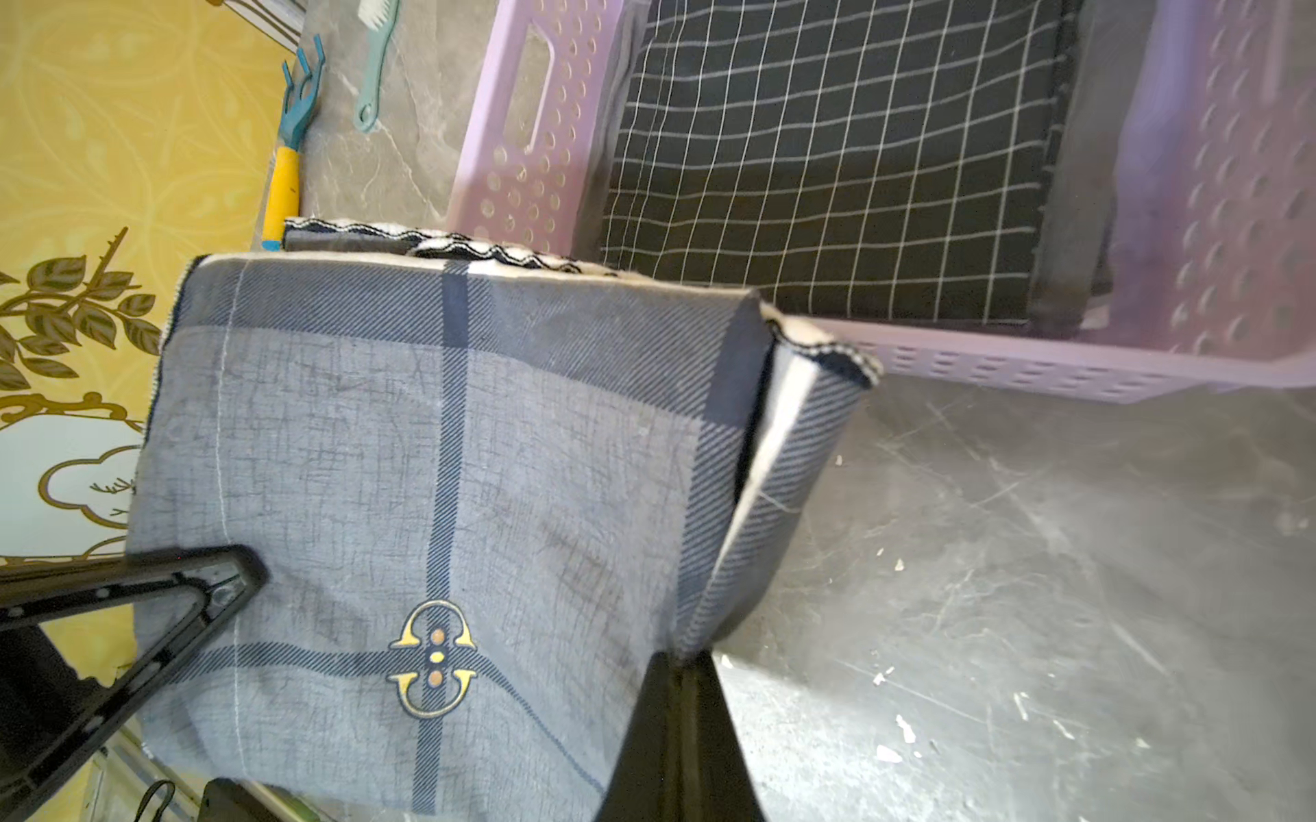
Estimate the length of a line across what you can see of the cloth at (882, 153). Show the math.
Physical size ≈ 22.4 cm
Edge pixels: (620, 136), (1044, 164)
Apparent size = √((1044 − 620)² + (164 − 136)²) = 425 px
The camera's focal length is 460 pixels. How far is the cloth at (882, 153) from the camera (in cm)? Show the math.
Distance = focal length × physical size / apparent size = 460 × 22.4 / 425 = 24.2 cm
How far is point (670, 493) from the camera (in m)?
0.095
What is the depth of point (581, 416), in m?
0.115
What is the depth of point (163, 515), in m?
0.167
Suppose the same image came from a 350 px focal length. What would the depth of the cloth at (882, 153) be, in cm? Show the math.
Distance = focal length × physical size / apparent size = 350 × 22.4 / 425 = 18.4 cm
